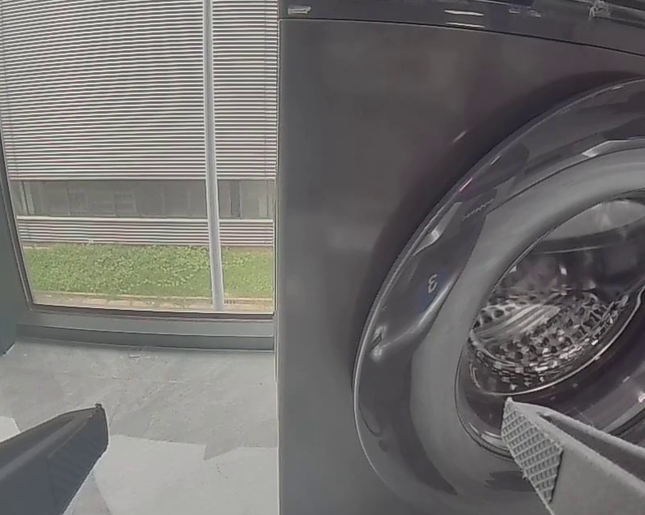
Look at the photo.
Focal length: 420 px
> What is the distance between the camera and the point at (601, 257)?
I'd estimate 16.2 inches.
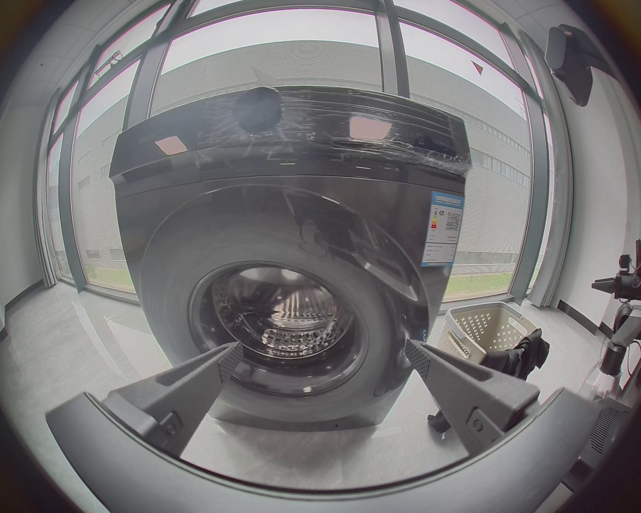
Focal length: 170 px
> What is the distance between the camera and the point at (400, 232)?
I'd estimate 8.4 inches.
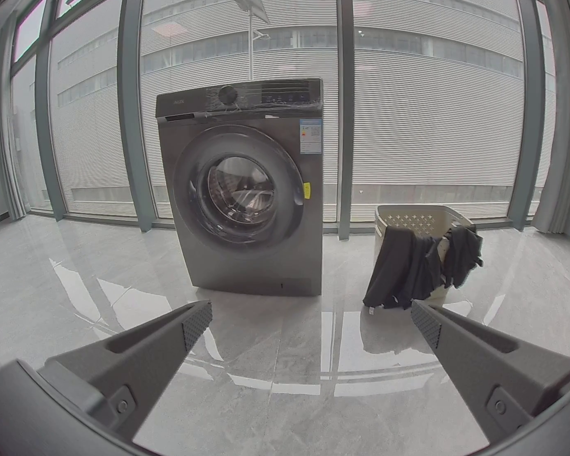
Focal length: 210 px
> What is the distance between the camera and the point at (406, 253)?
I'd estimate 25.8 inches.
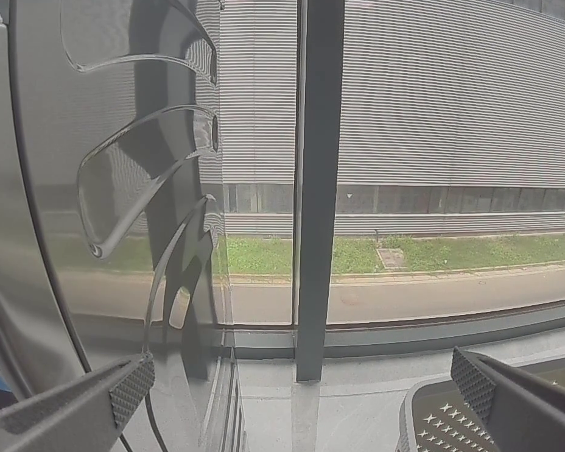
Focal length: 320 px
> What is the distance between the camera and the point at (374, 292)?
I'd estimate 38.3 inches.
